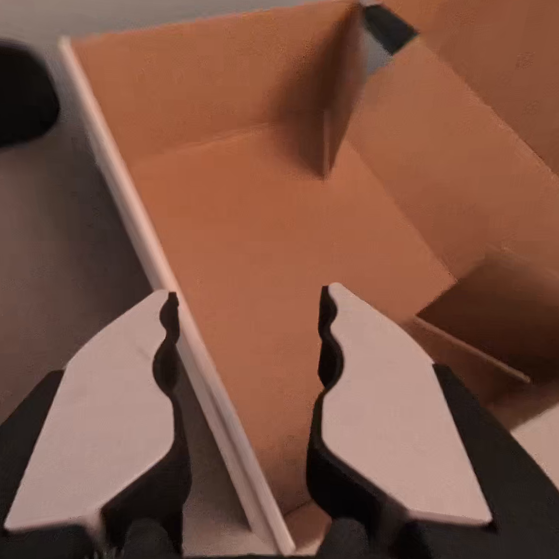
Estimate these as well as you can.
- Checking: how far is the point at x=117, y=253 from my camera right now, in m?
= 0.296
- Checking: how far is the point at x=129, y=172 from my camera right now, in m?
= 0.334
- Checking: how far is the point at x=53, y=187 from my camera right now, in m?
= 0.317
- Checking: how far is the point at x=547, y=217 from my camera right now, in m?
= 0.321
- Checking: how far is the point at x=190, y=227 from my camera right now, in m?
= 0.317
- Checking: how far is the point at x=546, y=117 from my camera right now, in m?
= 0.328
